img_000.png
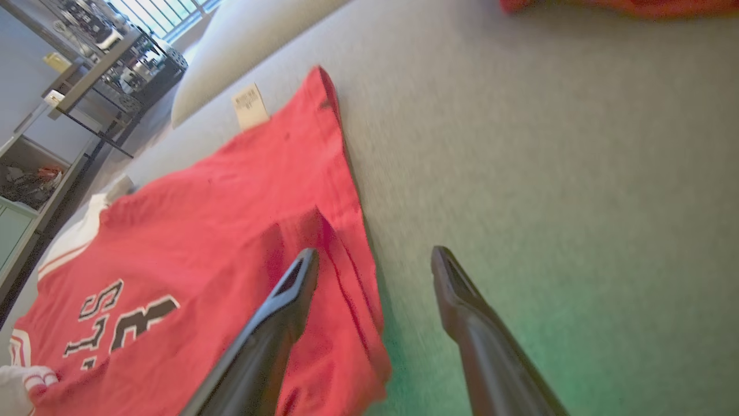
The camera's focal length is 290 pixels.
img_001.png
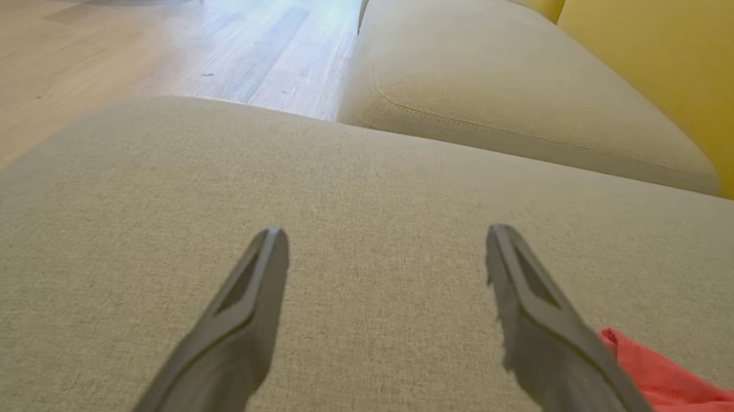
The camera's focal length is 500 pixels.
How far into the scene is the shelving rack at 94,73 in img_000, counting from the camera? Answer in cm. 161.7 cm
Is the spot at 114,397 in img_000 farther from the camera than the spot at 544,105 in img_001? nope
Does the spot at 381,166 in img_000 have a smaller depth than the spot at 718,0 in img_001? yep
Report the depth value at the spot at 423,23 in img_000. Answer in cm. 21.9 cm
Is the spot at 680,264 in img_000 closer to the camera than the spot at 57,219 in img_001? yep
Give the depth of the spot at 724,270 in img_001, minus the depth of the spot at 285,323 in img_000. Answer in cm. 29.1 cm
